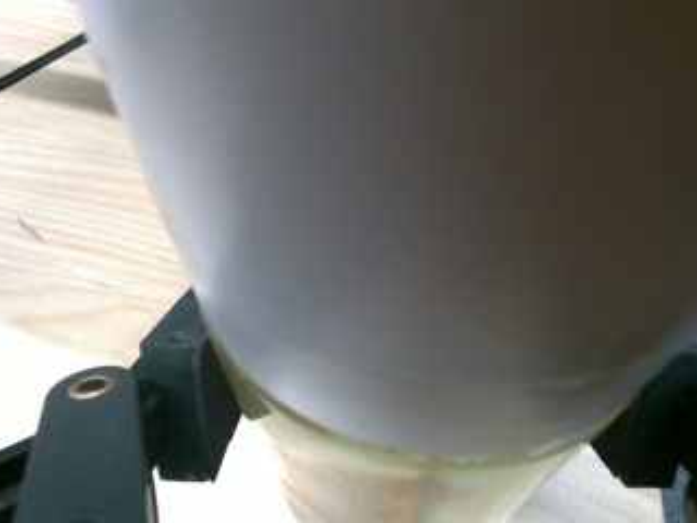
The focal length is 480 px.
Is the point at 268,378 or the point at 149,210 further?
the point at 149,210

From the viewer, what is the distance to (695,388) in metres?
0.072

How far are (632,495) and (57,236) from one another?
1.016 ft

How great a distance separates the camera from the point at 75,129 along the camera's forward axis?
0.341m

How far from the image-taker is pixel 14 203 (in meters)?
0.288

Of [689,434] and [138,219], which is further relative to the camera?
[138,219]

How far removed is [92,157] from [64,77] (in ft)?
0.423

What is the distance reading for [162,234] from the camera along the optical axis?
27.4cm

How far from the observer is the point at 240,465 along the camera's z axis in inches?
7.48

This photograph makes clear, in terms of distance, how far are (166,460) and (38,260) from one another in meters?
0.234

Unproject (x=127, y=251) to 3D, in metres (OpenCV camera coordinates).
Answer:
(-0.122, -0.005, 0.264)

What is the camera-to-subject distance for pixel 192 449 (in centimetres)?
7.4

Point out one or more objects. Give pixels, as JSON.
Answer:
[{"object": "lid", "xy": [462, 197]}]

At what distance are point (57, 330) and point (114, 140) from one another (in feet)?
0.523

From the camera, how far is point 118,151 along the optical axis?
0.325m

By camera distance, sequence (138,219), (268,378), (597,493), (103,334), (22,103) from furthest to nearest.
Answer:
(22,103) → (138,219) → (103,334) → (597,493) → (268,378)

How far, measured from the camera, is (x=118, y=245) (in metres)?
0.267

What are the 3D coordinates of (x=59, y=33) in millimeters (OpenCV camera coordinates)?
(-275, -218, 453)
